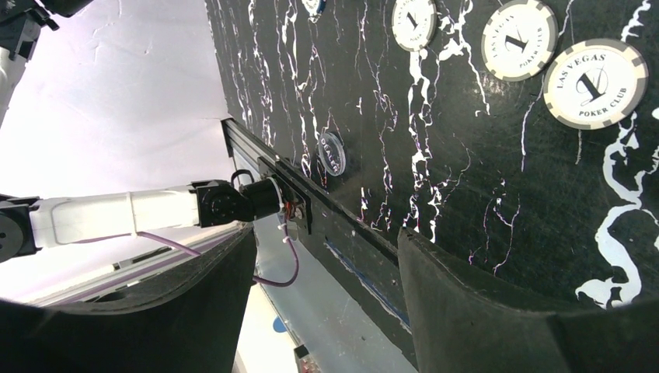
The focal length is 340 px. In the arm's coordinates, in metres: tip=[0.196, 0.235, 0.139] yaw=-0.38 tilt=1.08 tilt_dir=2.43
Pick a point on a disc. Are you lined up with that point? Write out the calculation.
Disc: at (596, 81)
Where the gripper would land, going straight down: (507, 163)
Gap right in the image ≈ 0.029 m
Gap up in the image ≈ 0.057 m
Image right, in the arm's axes = (cos(yaw), sin(yaw)) = (cos(-0.38), sin(-0.38)) = (0.929, -0.371)
Image up, in the arm's axes = (-sin(yaw), cos(yaw)) = (0.371, 0.929)
Move = gap right × image right + gap up × image up = 0.029 × (0.929, -0.371) + 0.057 × (0.371, 0.929) = (0.048, 0.042) m
Target = tip + move = (0.196, 0.235) + (0.048, 0.042) = (0.244, 0.277) m
Length of the move = √(0.048² + 0.042²) = 0.064 m
Lined up (within 0.02 m)? 0.064 ≥ 0.02, so no
